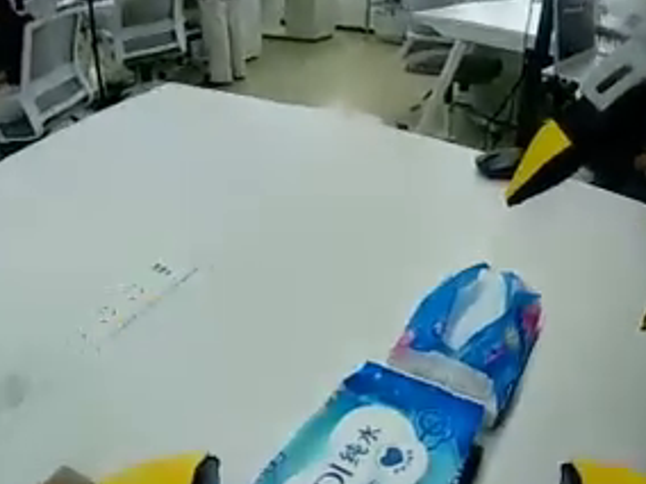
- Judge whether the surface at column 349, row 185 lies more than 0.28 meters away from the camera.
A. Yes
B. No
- A. Yes
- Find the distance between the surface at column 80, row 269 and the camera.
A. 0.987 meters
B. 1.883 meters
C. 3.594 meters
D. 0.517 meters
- D. 0.517 meters
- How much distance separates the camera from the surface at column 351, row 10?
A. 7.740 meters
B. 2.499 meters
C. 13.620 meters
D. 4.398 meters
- D. 4.398 meters
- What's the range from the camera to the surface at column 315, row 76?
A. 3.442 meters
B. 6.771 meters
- A. 3.442 meters
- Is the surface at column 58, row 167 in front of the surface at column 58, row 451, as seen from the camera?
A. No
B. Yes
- A. No
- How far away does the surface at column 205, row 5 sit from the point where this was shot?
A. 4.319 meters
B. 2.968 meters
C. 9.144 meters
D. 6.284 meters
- B. 2.968 meters
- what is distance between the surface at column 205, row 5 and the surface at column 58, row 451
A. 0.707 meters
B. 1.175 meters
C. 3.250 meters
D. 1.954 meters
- C. 3.250 meters
